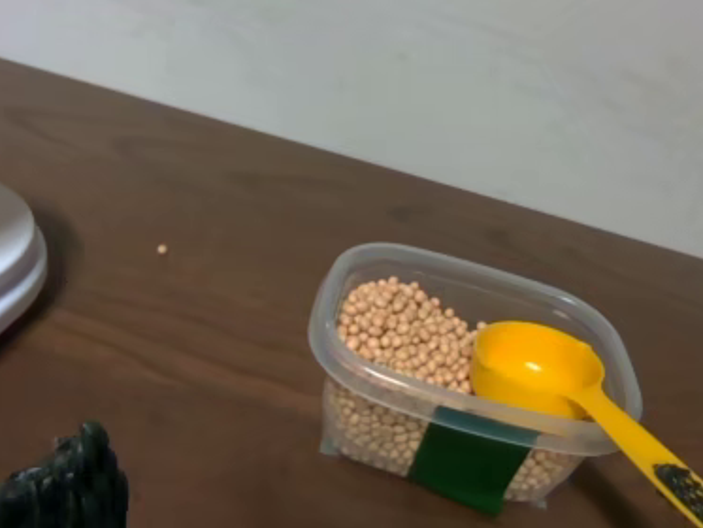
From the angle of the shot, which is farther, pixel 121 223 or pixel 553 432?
pixel 121 223

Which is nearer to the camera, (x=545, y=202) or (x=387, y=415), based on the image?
(x=387, y=415)

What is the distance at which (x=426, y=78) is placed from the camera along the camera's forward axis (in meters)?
0.564

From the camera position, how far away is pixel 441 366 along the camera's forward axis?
304 millimetres

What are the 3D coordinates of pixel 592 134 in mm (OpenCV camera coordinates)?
(231, -124, 565)

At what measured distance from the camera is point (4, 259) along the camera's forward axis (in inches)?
12.47

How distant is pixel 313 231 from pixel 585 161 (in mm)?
285

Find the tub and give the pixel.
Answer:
[464,378]

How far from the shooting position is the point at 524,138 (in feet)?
1.895

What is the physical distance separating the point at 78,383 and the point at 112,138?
0.289m

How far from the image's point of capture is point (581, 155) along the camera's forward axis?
0.576 m

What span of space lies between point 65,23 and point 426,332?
48.7 centimetres

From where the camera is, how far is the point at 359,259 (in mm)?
325

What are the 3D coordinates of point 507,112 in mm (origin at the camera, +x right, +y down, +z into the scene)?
(149, -144, 568)

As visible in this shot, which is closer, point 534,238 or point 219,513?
point 219,513

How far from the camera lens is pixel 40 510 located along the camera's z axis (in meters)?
0.079

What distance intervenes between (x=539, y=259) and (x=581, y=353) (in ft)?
0.773

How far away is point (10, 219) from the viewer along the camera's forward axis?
13.45 inches
